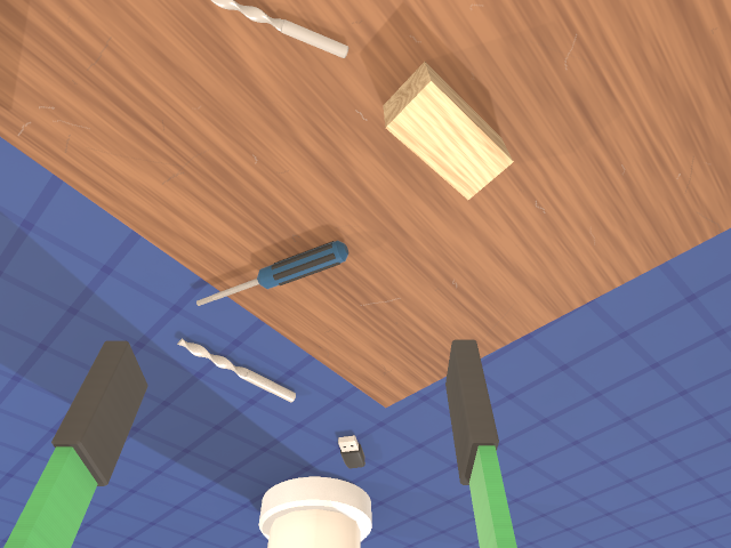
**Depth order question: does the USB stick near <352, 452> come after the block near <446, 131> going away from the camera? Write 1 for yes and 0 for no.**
1

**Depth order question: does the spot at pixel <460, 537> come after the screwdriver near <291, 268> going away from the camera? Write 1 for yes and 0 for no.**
1

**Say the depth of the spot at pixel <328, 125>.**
21.0 centimeters

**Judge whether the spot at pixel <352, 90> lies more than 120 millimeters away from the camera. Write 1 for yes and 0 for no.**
1

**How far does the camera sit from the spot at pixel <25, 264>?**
25.5 centimeters

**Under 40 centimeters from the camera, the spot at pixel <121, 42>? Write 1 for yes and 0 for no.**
1

